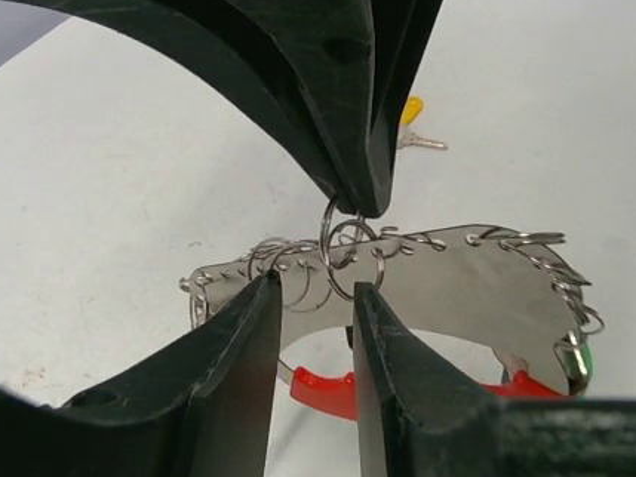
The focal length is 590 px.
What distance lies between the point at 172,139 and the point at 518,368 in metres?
0.40

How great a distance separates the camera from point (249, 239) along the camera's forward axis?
422 millimetres

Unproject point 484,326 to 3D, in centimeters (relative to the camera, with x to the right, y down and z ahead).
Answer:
(4.9, 2.6, 17.3)

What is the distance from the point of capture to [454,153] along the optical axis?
1.456ft

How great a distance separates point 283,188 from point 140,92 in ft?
0.70

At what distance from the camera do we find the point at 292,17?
9.4cm

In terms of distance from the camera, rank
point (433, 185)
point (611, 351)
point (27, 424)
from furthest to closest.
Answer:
point (433, 185), point (611, 351), point (27, 424)

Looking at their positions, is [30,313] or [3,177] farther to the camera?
[3,177]

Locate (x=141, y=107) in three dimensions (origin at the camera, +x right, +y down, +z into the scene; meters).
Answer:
(-0.166, -0.124, 0.551)

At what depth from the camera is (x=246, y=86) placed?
125 millimetres

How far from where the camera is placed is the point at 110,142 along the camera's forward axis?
1.715ft

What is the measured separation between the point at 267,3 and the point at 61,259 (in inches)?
15.74

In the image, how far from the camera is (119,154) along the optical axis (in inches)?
20.07

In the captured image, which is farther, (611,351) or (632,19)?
(632,19)

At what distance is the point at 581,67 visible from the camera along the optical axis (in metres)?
0.48

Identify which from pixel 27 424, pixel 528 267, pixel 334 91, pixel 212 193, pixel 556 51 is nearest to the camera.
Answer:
pixel 27 424

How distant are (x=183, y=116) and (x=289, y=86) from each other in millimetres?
427

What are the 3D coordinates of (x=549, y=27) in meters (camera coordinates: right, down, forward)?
(0.215, -0.196, 0.528)

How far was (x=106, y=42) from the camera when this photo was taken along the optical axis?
2.104 feet

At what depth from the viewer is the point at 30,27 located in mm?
674

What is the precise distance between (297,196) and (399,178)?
0.256 feet

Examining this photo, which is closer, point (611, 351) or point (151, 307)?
point (611, 351)

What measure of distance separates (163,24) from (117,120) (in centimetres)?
47.4
